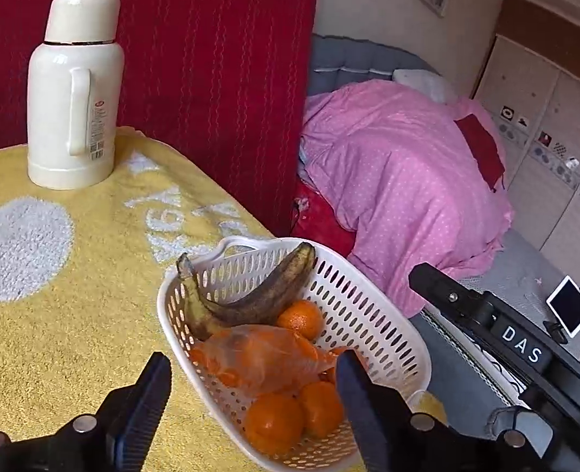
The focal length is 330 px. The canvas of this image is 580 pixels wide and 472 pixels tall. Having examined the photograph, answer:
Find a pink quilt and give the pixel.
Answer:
(398, 174)

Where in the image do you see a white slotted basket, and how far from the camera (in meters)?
[371, 315], 0.264 meters

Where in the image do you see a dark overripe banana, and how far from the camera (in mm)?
(257, 293), 259 mm

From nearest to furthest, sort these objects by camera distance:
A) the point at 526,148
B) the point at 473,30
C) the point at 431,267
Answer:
the point at 431,267
the point at 473,30
the point at 526,148

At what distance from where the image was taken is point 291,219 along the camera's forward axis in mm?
1424

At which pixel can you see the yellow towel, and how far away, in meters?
(40,348), 0.187 meters

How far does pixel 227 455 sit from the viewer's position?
0.18 meters

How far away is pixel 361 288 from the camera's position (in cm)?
27.1

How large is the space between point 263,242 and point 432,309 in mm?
968

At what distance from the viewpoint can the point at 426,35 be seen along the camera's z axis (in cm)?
201.1

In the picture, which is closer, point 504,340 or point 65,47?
point 504,340

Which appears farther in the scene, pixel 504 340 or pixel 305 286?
pixel 305 286

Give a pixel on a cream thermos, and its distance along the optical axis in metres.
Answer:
(75,93), 0.265 metres

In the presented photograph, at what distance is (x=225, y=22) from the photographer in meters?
0.89

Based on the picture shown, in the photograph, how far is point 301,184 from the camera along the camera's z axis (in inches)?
55.78

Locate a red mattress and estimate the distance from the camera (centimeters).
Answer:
(202, 13), 83.3 centimeters

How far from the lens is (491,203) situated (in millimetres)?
1328

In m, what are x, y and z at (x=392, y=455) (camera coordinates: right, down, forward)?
(0.026, 0.052, 0.065)

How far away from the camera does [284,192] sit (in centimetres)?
133.9

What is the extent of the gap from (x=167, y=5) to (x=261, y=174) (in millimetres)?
687

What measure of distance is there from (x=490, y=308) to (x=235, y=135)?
1054 mm

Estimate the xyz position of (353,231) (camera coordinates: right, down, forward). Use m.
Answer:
(0.230, -0.017, 1.202)

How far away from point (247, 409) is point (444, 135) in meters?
1.39
